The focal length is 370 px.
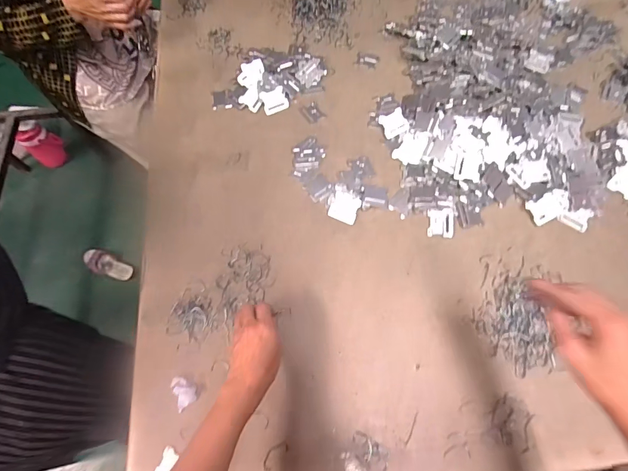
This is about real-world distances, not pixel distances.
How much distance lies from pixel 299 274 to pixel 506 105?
0.546 m

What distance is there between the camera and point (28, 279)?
1485 mm

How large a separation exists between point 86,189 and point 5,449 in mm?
1502

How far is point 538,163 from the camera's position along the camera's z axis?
2.241 ft

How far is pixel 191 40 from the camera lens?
0.880 meters

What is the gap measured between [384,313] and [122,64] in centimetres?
93.1

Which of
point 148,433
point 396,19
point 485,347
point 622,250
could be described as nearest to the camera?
point 148,433

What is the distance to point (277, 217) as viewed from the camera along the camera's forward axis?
2.219 ft

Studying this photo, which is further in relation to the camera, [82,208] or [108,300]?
[82,208]

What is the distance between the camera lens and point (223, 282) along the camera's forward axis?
2.047ft

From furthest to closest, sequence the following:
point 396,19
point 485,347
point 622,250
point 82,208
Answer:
point 82,208, point 396,19, point 622,250, point 485,347

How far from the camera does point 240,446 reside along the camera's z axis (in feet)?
1.703

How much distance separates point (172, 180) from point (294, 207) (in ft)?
0.752

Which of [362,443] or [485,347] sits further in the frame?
[485,347]

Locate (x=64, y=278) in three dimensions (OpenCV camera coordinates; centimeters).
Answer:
(-96.1, 16.4, 142.6)

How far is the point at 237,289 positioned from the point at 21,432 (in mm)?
329

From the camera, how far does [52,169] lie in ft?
5.493

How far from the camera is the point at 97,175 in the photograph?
5.659 ft

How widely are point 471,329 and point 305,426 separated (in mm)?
296

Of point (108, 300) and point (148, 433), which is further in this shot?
point (108, 300)

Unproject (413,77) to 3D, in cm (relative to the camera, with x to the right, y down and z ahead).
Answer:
(21.6, -34.6, 80.9)

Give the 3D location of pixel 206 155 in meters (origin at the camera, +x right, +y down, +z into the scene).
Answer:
(-0.211, -0.155, 0.723)

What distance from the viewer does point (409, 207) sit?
0.680 m
